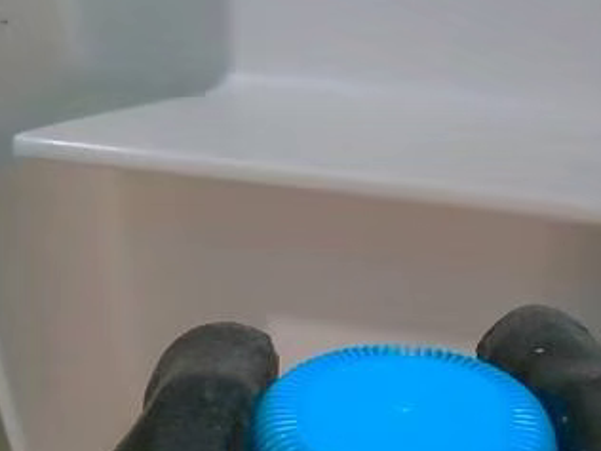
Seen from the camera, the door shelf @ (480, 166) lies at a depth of 25.6 cm.
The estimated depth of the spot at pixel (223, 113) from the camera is 29.2 cm.
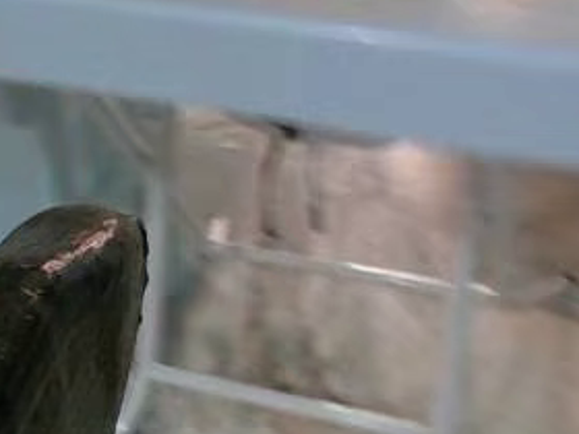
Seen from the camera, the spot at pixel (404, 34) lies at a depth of 28.0 cm.
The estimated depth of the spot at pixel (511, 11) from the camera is 29.0 cm.
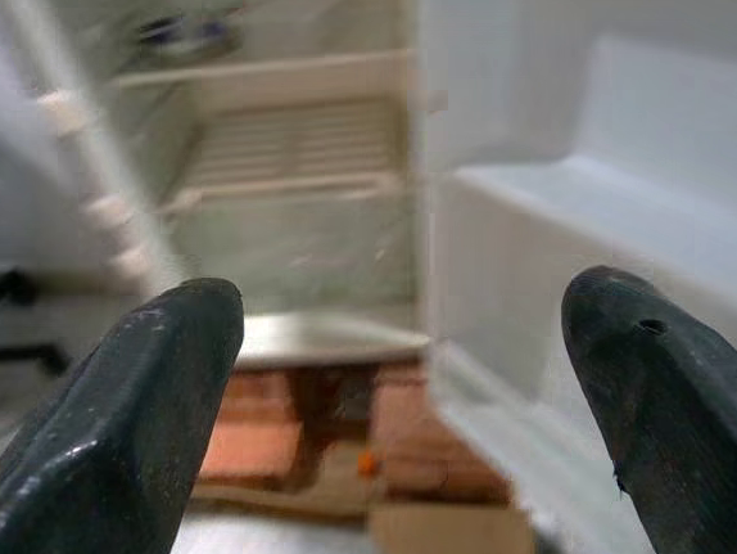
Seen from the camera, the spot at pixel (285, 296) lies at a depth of 87.1 cm.
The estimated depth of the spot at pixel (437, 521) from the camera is 78.1 cm.
